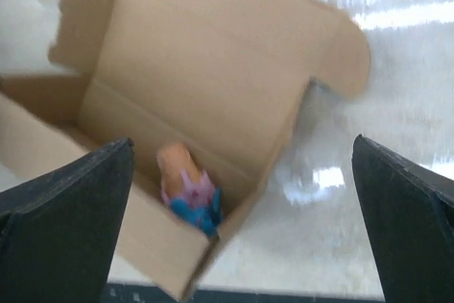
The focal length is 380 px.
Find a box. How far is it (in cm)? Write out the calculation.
Position in the image: (200, 51)
Edge pixels: (62, 0), (273, 165)
Size in the image = sqrt((273 - 62)^2 + (165 - 0)^2) = 268 px
Physical size ≈ 19.8 cm
Distance = focal length * physical size / size in the image = 380 * 19.8 / 268 = 28.1 cm
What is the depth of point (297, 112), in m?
0.28
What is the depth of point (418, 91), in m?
0.26
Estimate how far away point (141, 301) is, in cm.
33.0
